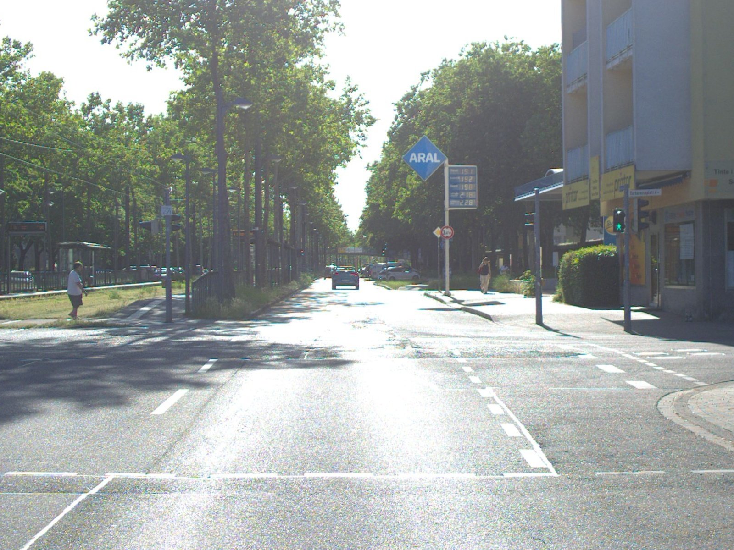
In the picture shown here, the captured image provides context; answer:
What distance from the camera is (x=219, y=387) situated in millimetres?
18777

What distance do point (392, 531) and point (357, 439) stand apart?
466 cm

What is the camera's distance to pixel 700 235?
136ft

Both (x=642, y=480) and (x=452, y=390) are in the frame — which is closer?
(x=642, y=480)

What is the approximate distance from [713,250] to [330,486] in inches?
1228

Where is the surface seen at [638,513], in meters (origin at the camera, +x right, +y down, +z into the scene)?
(1.65, 1.44, 9.56)

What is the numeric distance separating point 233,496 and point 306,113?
169ft

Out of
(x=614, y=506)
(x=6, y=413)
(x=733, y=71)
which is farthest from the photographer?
(x=733, y=71)

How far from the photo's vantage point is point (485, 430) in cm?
1417

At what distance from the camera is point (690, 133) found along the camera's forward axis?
1570 inches

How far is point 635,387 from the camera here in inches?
747

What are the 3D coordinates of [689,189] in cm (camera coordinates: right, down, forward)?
(856, -225, 4162)

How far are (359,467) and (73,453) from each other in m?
2.38

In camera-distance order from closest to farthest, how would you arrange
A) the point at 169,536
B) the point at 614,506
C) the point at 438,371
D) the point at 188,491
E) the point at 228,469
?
the point at 169,536, the point at 614,506, the point at 188,491, the point at 228,469, the point at 438,371

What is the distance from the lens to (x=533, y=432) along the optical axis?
14016mm

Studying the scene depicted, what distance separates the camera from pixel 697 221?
47159 millimetres

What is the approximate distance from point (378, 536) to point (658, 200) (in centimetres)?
3729

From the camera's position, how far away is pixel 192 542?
8634 millimetres

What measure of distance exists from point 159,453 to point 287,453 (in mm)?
1012

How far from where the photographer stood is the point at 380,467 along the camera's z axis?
459 inches

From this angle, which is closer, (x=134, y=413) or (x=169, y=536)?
(x=169, y=536)

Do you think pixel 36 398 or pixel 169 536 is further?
pixel 36 398

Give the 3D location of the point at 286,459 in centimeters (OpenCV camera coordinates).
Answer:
(-62, 141, 1206)
